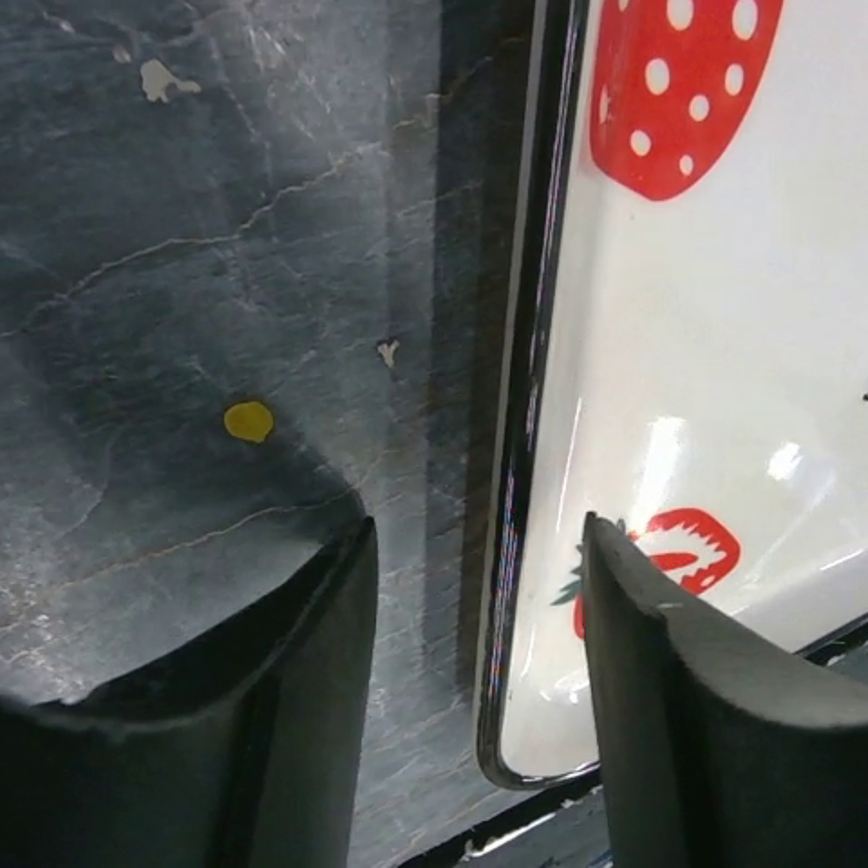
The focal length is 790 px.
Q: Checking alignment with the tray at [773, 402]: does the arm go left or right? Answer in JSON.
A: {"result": "right"}
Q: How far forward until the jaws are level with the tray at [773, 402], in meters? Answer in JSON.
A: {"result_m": 0.047}
